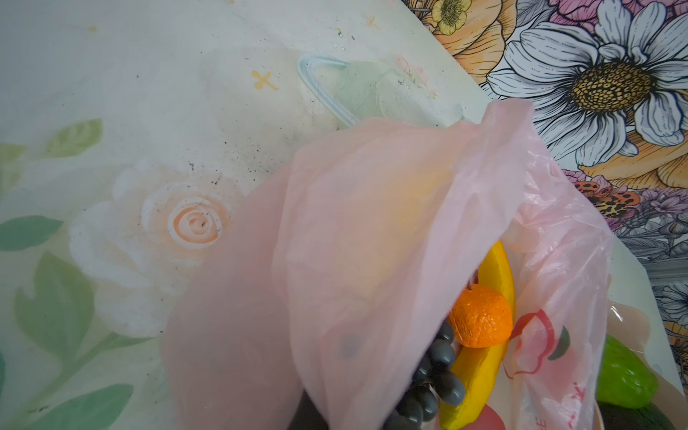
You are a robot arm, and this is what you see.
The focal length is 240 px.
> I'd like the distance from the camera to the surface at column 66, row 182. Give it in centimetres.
13.2 centimetres
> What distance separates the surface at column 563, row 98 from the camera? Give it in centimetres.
43.3 centimetres
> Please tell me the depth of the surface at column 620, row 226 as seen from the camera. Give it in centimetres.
59.1 centimetres
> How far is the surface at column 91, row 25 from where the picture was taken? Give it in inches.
6.4 inches
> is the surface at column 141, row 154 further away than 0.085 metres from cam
yep
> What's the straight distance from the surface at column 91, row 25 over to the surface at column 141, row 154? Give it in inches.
3.7 inches
